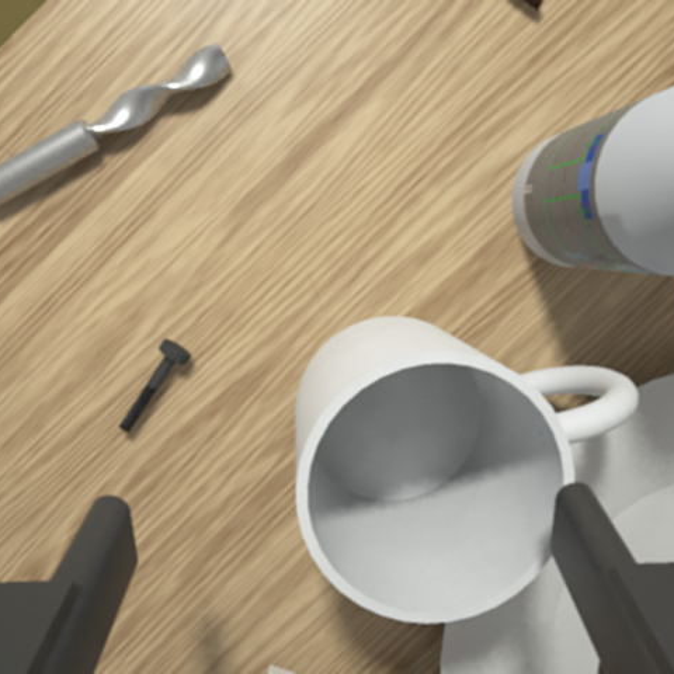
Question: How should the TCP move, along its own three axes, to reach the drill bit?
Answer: 3.5 inches to the left / 3.3 inches up / 4.4 inches forward

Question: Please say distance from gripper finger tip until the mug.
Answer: 4.5 inches

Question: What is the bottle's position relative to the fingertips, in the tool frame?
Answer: 3.2 inches to the right / 3.1 inches up / 1.1 inches forward

